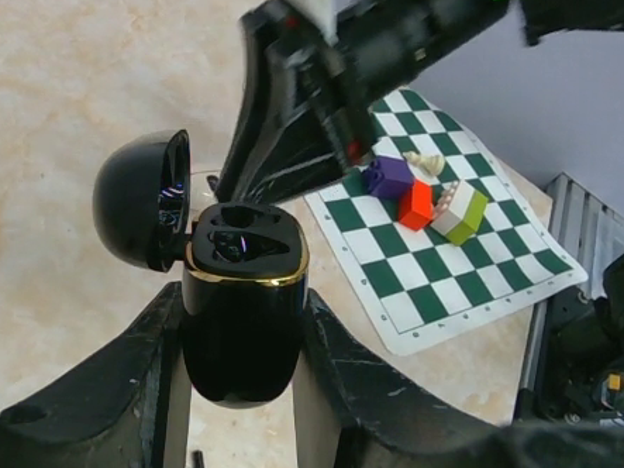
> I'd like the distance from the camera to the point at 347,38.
roughly 33.7 cm
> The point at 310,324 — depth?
roughly 11.5 cm
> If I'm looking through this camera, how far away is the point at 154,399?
roughly 8.4 cm
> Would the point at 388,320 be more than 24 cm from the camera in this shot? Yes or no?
yes
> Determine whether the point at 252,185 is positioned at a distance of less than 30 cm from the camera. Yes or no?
no
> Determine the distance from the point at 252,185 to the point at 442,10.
roughly 14.6 cm
